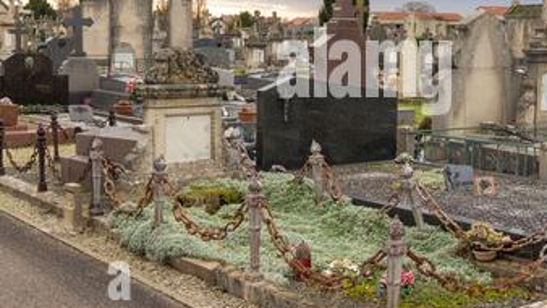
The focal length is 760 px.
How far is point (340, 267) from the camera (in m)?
7.61
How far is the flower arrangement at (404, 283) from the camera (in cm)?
718.8
